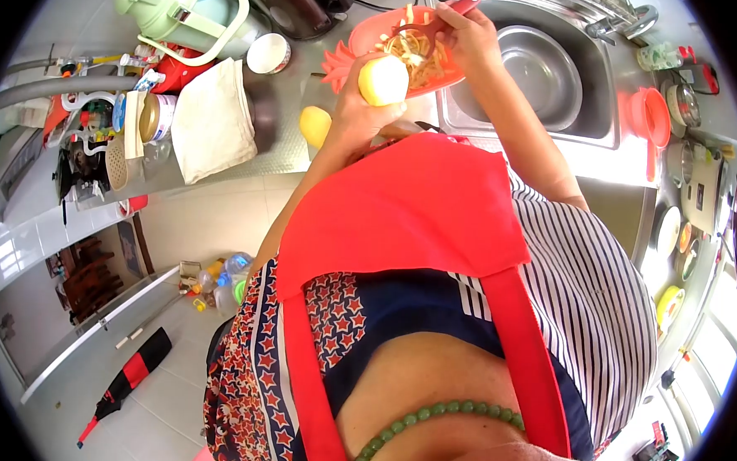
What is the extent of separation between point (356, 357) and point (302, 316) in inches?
2.05

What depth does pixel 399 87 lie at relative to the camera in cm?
26.9

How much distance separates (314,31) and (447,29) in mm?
339

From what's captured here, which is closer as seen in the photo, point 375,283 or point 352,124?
point 375,283

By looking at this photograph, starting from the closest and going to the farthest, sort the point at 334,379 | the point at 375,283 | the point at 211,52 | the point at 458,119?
the point at 334,379, the point at 375,283, the point at 211,52, the point at 458,119

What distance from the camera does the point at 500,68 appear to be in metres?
0.24

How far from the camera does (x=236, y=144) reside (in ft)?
1.53

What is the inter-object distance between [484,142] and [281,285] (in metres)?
0.51

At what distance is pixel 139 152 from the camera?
0.43 m

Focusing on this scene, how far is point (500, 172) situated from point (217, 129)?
1.769ft

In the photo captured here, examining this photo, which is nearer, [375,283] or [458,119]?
[375,283]

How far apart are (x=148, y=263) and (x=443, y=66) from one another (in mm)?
3103

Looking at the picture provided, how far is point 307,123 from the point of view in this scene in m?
0.49

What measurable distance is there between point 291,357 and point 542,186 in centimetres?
33.5

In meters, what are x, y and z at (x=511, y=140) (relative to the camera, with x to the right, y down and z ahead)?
(0.186, -0.116, 0.282)

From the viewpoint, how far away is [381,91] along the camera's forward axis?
0.25 m

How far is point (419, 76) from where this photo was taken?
0.46 m

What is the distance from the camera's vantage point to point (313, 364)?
0.14 metres

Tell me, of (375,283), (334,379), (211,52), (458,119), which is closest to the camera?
(334,379)

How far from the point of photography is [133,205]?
150.4 centimetres

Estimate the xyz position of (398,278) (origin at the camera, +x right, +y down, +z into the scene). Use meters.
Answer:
(0.019, 0.030, 0.158)

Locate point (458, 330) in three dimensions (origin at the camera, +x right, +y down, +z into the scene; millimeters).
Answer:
(47, 52, 120)
